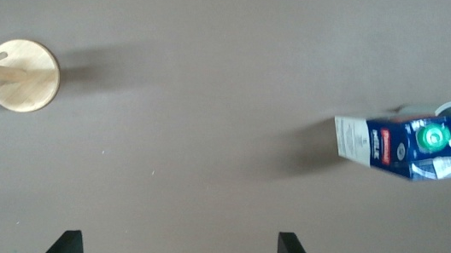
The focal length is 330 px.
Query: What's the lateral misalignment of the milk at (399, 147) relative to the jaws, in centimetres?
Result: Right 26.3 cm
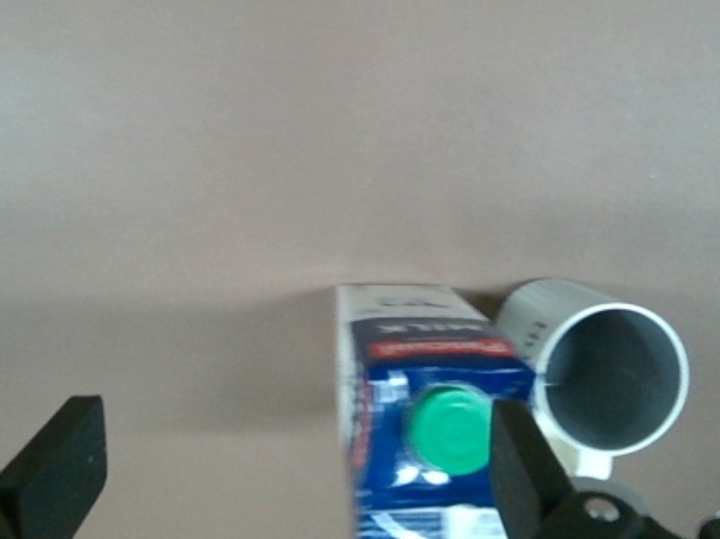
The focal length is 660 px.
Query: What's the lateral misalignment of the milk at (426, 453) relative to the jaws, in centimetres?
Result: Right 4.2 cm
